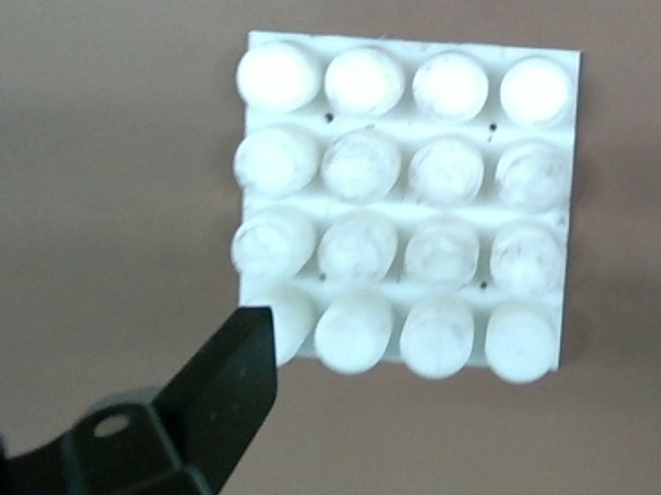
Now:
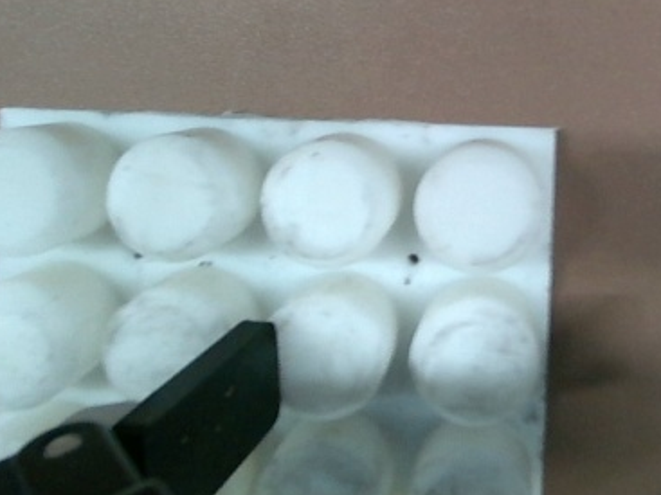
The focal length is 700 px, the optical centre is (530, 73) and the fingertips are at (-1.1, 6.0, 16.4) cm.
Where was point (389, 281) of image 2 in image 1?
[479, 139]
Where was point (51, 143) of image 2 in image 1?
[292, 51]
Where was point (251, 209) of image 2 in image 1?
[404, 92]
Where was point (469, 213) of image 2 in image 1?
[530, 95]
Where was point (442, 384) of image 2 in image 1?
[514, 190]
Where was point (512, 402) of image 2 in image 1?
[552, 205]
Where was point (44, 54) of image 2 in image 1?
out of view
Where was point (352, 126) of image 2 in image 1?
[459, 46]
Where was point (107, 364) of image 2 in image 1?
[325, 176]
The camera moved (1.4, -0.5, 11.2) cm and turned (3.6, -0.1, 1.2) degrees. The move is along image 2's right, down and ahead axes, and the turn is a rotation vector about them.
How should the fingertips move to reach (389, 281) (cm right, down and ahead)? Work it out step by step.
Match in image 1: (479, 139)
Lens distortion: small
Without the rotation = (479, 139) rotated by (-3.6, 0.1, -1.2) degrees = (482, 185)
Shift in y = 185 − 281 = -96 px
Pixels from centre = 185 − 73 = 112 px
Depth = (focal length × move down − pixels from centre × move ahead) ÷ shift = (700 × (-0.5) − 112 × 11.2) ÷ (-96) = (-350 − 1254.4) ÷ (-96) = -1604.4 ÷ (-96) = 16.7 cm
Right of the camera = (x − centre x) × depth ÷ focal length = (389 − 530) × 16.7 ÷ 700 = -3.4 cm
Down from the camera = (y − centre y) × depth ÷ focal length = (281 − 73) × 16.7 ÷ 700 = 5.0 cm
From the fingertips = (right, down, depth) − fingertips = (-3.4, 5.0, 16.7) − (-1.1, 6.0, 16.4) = (-2.3, -1.0, 0.3) cm
Is that point where the fingertips would close? maybe
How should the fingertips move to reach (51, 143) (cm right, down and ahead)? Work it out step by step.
Match in image 1: (292, 51)
Lens distortion: small
Without the rotation = (292, 51) rotated by (-3.6, 0.1, -1.2) degrees = (293, 100)
Shift in x = 293 − 51 = 242 px
Pixels from centre = 293 − 530 = -237 px
Depth = (focal length × move right − pixels from centre × move ahead) ÷ shift = (700 × 1.4 − (-237) × 11.2) ÷ 242 = (980 − (-2654.4)) ÷ 242 = 3634.4 ÷ 242 = 15.0 cm
Right of the camera = (x − centre x) × depth ÷ focal length = (51 − 530) × 15.0 ÷ 700 = -10.3 cm
Down from the camera = (y − centre y) × depth ÷ focal length = (143 − 73) × 15.0 ÷ 700 = 1.5 cm
From the fingertips = (right, down, depth) − fingertips = (-10.3, 1.5, 15.0) − (-1.1, 6.0, 16.4) = (-9.2, -4.5, -1.4) cm
Is that point where the fingertips would close? no
